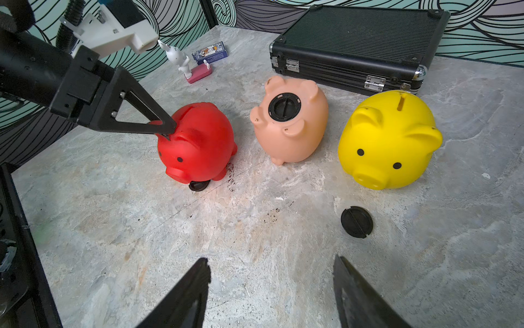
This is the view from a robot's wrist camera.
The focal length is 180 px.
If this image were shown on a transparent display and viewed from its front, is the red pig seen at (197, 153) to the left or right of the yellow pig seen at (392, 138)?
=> Left.
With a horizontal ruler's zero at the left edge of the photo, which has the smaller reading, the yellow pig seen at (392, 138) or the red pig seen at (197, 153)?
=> The red pig.
